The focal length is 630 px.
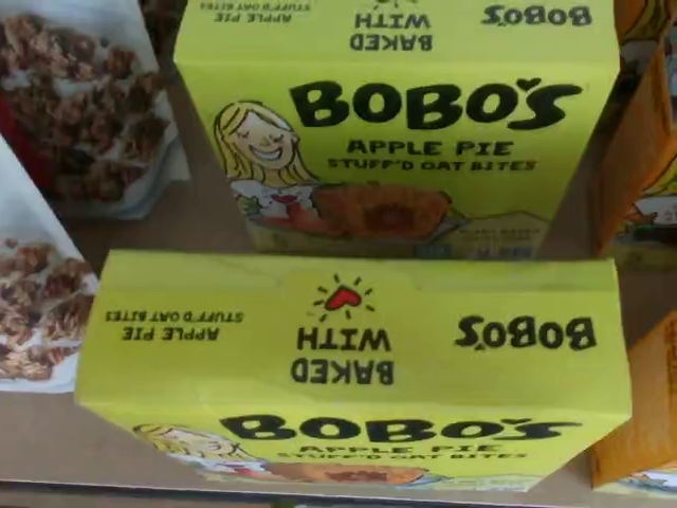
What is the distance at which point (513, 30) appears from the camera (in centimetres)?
20.9

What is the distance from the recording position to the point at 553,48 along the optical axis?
0.20 m

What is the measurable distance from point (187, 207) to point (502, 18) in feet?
0.76

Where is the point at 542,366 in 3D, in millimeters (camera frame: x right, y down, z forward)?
(53, 27, 174)

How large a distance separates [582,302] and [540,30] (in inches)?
3.56

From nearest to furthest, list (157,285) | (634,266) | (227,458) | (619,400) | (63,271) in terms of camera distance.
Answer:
1. (619,400)
2. (157,285)
3. (227,458)
4. (63,271)
5. (634,266)

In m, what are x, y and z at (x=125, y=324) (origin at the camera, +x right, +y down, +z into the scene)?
(-0.064, 0.017, 0.185)

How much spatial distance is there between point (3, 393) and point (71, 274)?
11.1cm

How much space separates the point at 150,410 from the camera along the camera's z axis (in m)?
0.18

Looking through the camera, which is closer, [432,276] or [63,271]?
[432,276]

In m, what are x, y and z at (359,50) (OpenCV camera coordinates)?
(0.004, -0.071, 0.210)

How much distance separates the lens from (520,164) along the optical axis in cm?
25.0

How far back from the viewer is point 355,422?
0.615ft

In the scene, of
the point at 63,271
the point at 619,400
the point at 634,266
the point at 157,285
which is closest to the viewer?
the point at 619,400

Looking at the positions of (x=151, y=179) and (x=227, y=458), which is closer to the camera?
(x=227, y=458)

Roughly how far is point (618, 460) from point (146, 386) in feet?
0.66

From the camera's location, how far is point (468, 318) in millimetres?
181

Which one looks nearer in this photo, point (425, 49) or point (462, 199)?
point (425, 49)

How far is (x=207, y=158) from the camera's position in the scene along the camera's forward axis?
0.40 metres

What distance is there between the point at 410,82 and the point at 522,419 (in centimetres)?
11.3

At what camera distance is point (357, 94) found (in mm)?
221

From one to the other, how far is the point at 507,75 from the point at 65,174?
234 mm

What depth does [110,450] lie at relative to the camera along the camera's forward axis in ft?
1.07
